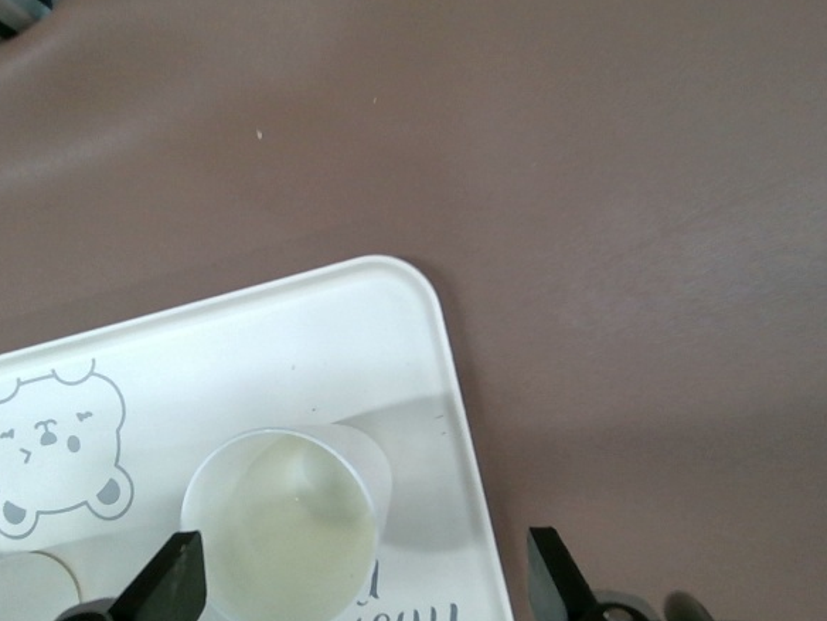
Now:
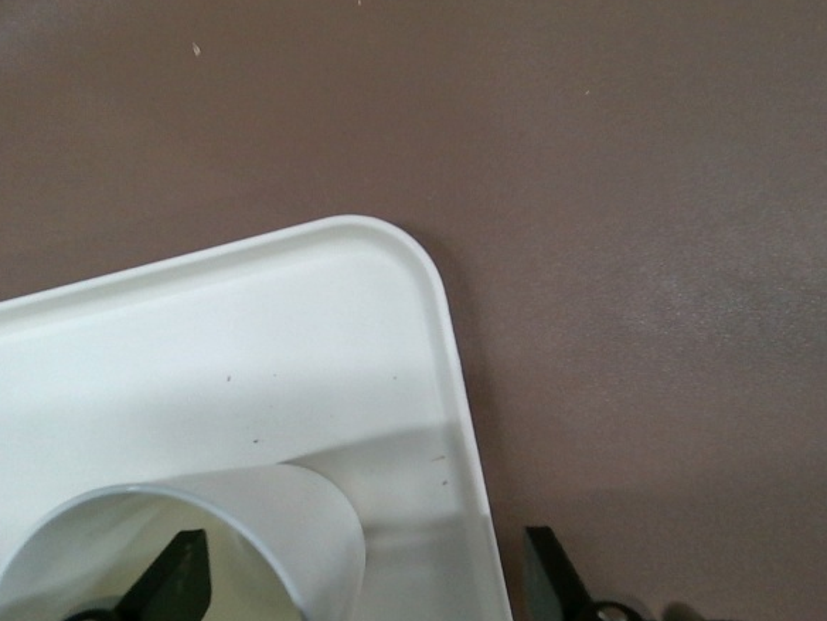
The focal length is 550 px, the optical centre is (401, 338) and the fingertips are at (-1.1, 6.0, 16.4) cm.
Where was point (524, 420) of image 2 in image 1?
[495, 389]
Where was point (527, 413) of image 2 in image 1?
[497, 384]
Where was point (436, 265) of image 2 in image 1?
[434, 288]
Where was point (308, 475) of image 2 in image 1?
[351, 431]
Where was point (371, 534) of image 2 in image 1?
[395, 468]
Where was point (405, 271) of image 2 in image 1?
[412, 291]
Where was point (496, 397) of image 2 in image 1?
[476, 374]
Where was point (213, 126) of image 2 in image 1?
[273, 190]
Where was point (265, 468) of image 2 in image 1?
[321, 427]
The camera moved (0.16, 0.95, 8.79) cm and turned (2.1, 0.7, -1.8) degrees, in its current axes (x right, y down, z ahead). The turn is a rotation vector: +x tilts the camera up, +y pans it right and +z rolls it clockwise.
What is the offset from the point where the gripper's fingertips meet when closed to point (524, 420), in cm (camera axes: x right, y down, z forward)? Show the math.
Match in image 1: (495, 389)
Lens distortion: small
Corrected for the turn = (495, 389) rotated by (-2.1, -0.7, 1.8) degrees = (487, 412)
Parallax in x = 487 − 524 = -37 px
Pixels from centre = 487 − 401 = 86 px
Depth = (focal length × move right − pixels from centre × move ahead) / parallax = (550 × 0.16 − 86 × 8.79) / (-37) = (88 − 755.94) / (-37) = -667.94 / (-37) = 18.1 cm
Right of the camera = (x − centre x) × depth / focal length = (524 − 401) × 18.1 / 550 = 4.0 cm
Down from the camera = (y − centre y) × depth / focal length = (420 − 338) × 18.1 / 550 = 2.7 cm
From the fingertips = (right, down, depth) − fingertips = (4.0, 2.7, 18.1) − (-1.1, 6.0, 16.4) = (5.1, -3.3, 1.7) cm
Would closing now pinch that exact spot? no
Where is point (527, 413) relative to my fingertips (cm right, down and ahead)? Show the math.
Match in image 1: (497, 384)
Lens distortion: small
Corrected for the turn = (497, 384) rotated by (-2.1, -0.7, 1.8) degrees = (489, 407)
Parallax in x = 489 − 527 = -38 px
Pixels from centre = 489 − 401 = 88 px
Depth = (focal length × move right − pixels from centre × move ahead) / parallax = (550 × 0.16 − 88 × 8.79) / (-38) = (88 − 773.52) / (-38) = -685.52 / (-38) = 18.0 cm
Right of the camera = (x − centre x) × depth / focal length = (527 − 401) × 18.0 / 550 = 4.1 cm
Down from the camera = (y − centre y) × depth / focal length = (413 − 338) × 18.0 / 550 = 2.5 cm
From the fingertips = (right, down, depth) − fingertips = (4.1, 2.5, 18.0) − (-1.1, 6.0, 16.4) = (5.2, -3.5, 1.6) cm
Would closing now pinch that exact spot? no
